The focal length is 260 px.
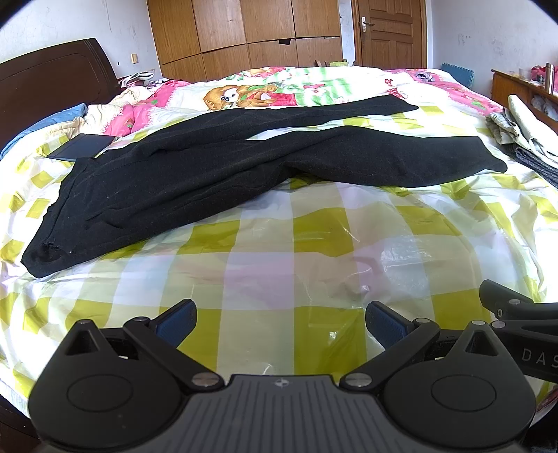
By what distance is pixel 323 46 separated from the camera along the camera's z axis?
1.745 m

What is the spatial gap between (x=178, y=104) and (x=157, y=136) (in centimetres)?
55.5

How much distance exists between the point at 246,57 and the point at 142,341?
2.375m

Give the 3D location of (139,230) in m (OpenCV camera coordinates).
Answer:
(-0.169, -0.013, 0.281)

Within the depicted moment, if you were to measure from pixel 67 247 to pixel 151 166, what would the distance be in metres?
0.190

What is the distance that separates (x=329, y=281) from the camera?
19.5cm

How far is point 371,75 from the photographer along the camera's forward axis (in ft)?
2.725

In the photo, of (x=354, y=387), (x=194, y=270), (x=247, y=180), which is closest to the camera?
(x=354, y=387)

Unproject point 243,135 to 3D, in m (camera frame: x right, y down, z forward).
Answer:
(-0.065, -0.185, 0.426)

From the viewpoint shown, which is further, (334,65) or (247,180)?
(334,65)

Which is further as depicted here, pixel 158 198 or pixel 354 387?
pixel 158 198

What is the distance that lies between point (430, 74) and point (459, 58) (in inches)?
55.92

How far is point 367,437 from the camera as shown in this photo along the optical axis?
0.040 m

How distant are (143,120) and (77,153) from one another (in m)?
0.247

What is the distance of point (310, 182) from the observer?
12.16 inches

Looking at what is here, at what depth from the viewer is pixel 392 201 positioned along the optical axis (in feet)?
0.832

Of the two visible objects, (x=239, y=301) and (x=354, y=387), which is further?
(x=239, y=301)

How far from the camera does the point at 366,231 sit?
22.3 centimetres

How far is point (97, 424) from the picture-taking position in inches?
1.38

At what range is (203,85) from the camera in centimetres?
92.9

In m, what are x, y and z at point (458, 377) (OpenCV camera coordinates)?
(0.048, 0.037, 0.052)

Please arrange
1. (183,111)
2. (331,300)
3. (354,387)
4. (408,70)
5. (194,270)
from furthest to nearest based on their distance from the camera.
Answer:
(408,70) > (183,111) > (194,270) > (331,300) > (354,387)

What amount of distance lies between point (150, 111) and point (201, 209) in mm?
682
